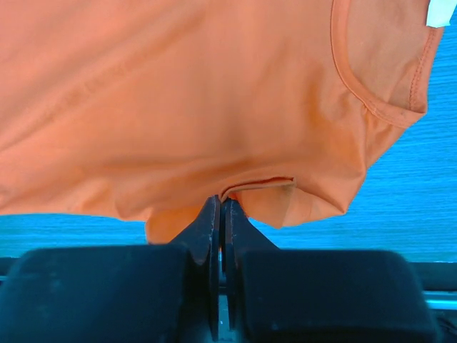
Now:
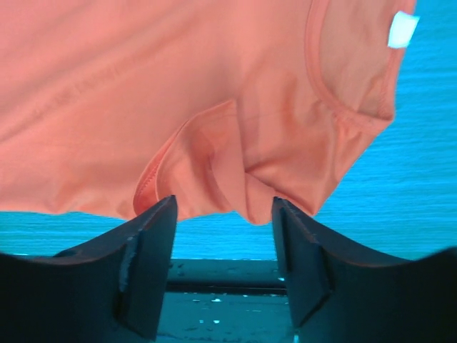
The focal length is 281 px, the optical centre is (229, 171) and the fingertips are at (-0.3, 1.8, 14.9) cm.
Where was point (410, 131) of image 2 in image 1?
[445, 124]
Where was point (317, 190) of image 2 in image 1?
[345, 188]
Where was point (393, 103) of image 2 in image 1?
[426, 92]
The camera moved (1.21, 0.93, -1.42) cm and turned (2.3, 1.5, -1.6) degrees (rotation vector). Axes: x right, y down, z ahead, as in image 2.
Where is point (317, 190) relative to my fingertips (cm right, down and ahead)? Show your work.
Match in image 1: (345, 188)
Lens distortion: small
Corrected for the turn = (345, 188) rotated by (-2.3, -1.5, 1.6) degrees = (336, 202)
Shift in x = 336 - 317 = 19 px
Pixels from centre = 336 - 229 = 107 px
Depth = (focal length * move right - pixels from centre * move ahead) / shift = (281 * 1.21 - 107 * (-1.42)) / 19 = (340.01 - (-151.94)) / 19 = 491.95 / 19 = 25.9 cm
Right of the camera = (x - centre x) * depth / focal length = (317 - 229) * 25.9 / 281 = 8.1 cm
Down from the camera = (y - centre y) * depth / focal length = (190 - 171) * 25.9 / 281 = 1.8 cm
Offset = (right, down, depth) - fingertips = (8.1, 1.8, 25.9) - (-0.3, 1.8, 14.9) = (8.4, 0.0, 11.0) cm
Would the fingertips close on that exact spot? no
